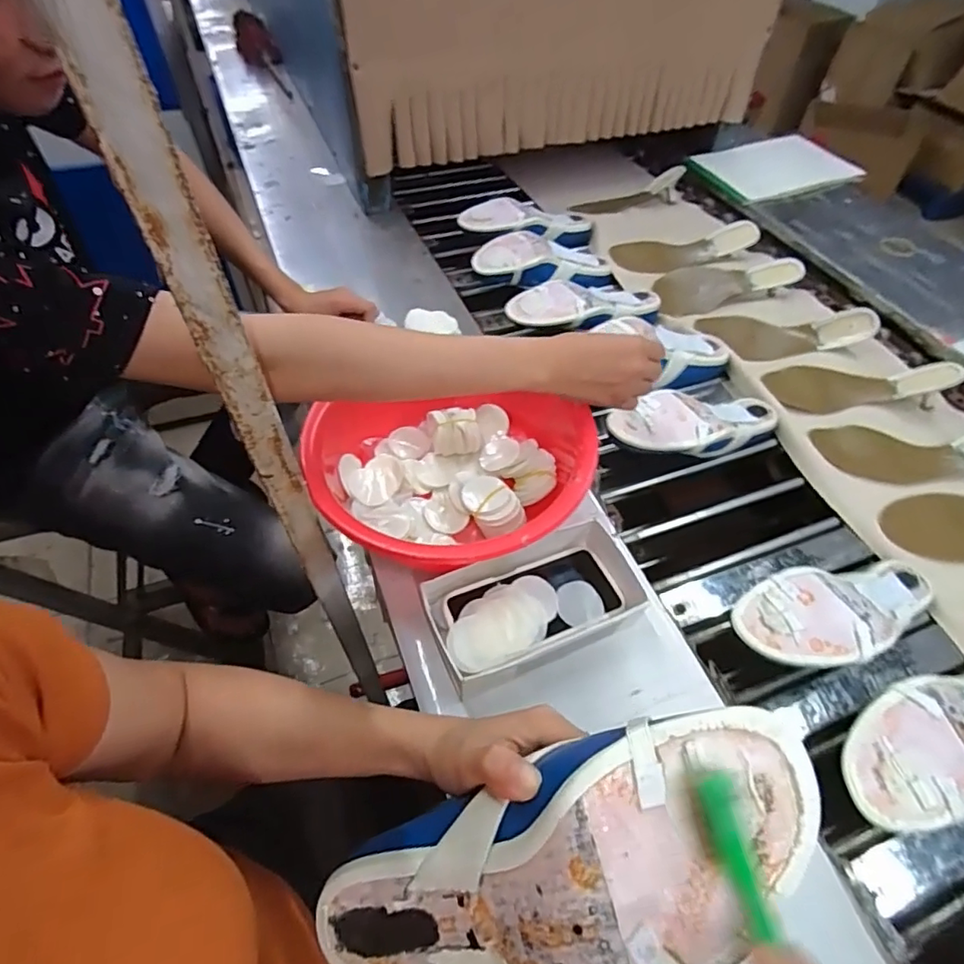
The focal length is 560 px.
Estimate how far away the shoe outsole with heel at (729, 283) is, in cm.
95.2
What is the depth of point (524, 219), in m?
0.957
